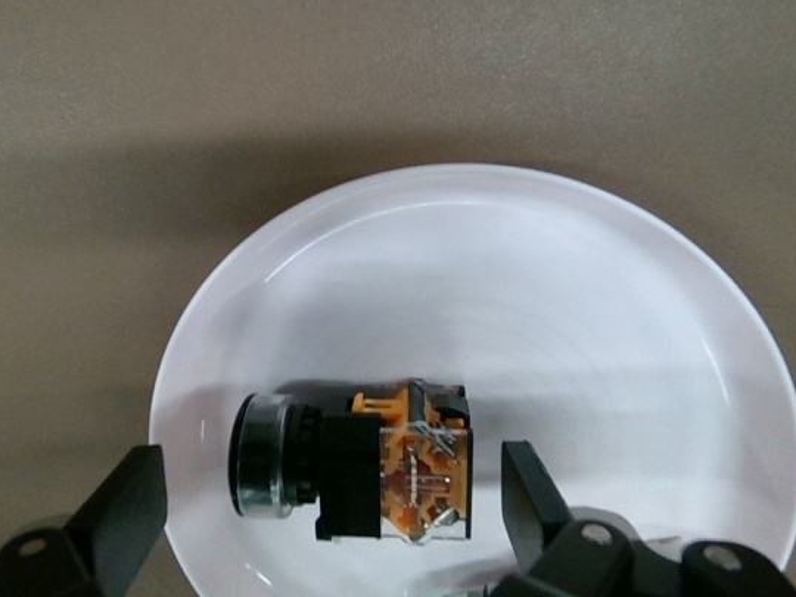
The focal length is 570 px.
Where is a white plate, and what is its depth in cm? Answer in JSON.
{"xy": [600, 342], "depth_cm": 16.5}
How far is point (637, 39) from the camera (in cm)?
15.0
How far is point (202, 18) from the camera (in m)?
0.161
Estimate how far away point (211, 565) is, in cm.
18.6
